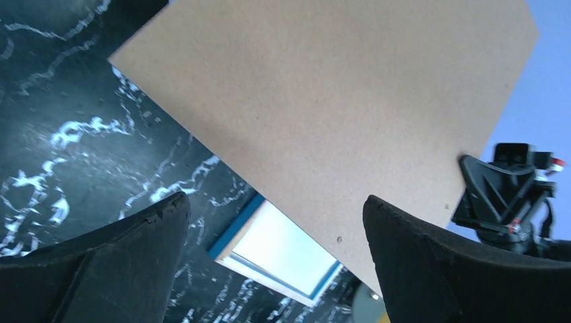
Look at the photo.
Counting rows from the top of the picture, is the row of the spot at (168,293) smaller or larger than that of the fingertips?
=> larger
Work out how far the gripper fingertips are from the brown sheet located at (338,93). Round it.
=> 11 cm
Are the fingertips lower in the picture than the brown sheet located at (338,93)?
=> yes
